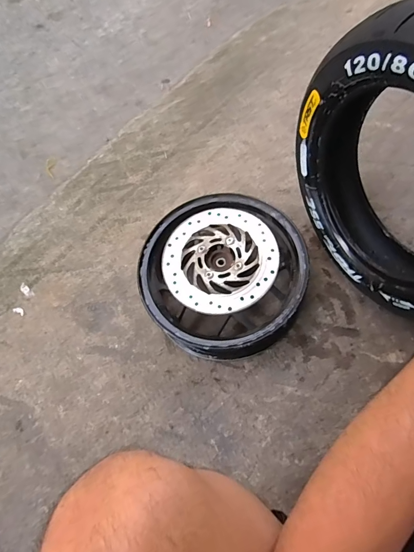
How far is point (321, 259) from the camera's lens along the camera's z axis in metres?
0.767

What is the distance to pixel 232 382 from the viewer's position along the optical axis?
690 millimetres

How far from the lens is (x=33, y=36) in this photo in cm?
139.7

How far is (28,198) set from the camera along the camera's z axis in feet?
3.648

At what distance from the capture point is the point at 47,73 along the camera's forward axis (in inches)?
51.68

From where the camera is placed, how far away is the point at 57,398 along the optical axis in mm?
746

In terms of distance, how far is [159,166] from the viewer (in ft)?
3.353

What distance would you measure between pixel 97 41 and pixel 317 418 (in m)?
1.502

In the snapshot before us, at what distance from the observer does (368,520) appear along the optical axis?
0.229 m

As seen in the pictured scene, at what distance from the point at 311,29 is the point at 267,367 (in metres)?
1.205

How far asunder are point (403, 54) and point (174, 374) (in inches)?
24.76

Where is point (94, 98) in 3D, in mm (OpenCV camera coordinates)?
(-390, -619, 1241)

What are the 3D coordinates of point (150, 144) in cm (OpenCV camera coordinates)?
(-17.1, -40.4, 108.3)

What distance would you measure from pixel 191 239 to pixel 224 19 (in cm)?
117.1

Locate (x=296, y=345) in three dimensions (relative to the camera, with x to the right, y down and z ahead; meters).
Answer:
(0.182, 0.142, 0.701)

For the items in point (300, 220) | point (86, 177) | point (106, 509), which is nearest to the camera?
point (106, 509)

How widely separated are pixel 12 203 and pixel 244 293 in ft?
2.849

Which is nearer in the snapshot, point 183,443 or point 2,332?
point 183,443

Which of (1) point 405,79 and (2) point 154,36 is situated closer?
(1) point 405,79

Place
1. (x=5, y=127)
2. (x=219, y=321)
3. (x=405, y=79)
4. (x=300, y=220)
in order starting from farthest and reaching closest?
(x=5, y=127) > (x=300, y=220) > (x=219, y=321) > (x=405, y=79)

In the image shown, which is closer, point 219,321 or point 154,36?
point 219,321

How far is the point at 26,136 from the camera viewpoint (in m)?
1.207

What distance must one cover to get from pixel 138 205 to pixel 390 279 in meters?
0.661
